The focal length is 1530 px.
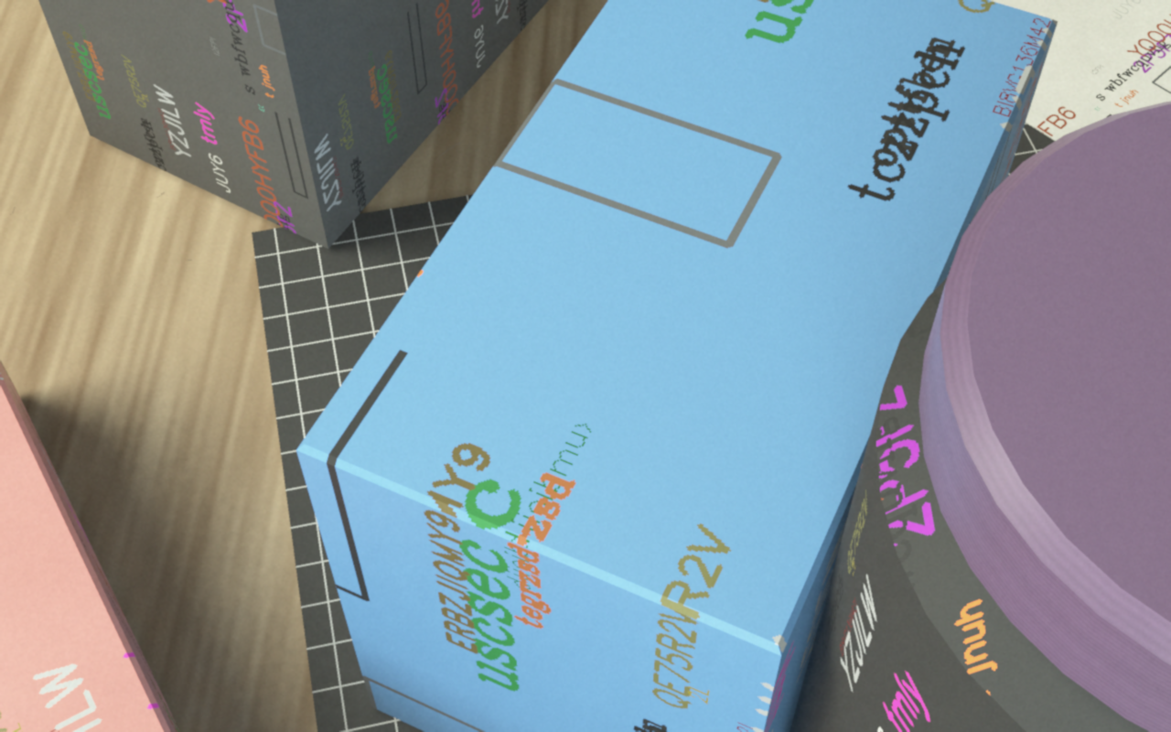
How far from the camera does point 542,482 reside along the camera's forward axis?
18.4 centimetres

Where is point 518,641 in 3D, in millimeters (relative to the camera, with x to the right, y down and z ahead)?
(-9, 37, 203)

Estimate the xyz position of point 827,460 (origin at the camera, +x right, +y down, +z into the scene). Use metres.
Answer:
(0.029, 0.012, 0.186)

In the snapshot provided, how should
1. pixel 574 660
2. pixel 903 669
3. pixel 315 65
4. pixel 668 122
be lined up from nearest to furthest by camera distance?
pixel 903 669 → pixel 574 660 → pixel 668 122 → pixel 315 65

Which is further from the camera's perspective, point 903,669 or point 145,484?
point 145,484

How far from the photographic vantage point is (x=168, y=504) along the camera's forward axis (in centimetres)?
27.7

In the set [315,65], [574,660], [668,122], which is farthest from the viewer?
[315,65]

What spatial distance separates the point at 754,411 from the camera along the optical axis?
0.624 feet

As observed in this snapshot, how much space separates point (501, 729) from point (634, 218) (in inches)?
3.21

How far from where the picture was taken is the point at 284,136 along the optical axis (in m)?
0.287

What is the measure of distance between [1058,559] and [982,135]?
0.355 ft

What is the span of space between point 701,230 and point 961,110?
4.5 centimetres

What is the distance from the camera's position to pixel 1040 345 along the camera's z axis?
13.3 centimetres

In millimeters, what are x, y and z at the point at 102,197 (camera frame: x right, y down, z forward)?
(-101, -35, 320)

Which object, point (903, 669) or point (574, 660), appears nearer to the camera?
point (903, 669)

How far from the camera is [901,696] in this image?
154 millimetres

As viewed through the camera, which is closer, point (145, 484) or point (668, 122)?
point (668, 122)

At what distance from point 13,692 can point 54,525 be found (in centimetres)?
2.7

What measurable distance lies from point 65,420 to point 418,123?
0.094 m

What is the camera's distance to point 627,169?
21.4cm

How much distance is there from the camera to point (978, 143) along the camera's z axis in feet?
0.711

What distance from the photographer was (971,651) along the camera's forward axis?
13.7cm
